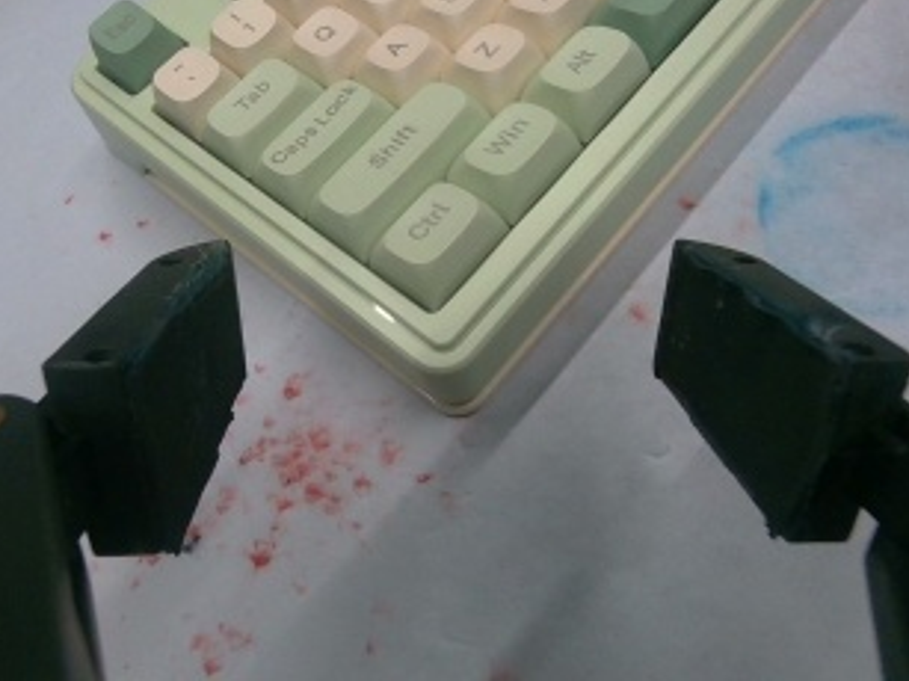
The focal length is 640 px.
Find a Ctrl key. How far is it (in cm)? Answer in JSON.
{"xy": [433, 247], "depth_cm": 11.7}
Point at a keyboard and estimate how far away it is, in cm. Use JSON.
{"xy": [427, 128], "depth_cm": 12.9}
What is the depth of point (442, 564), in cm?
12.0
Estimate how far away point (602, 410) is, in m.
0.126
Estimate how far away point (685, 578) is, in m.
0.109
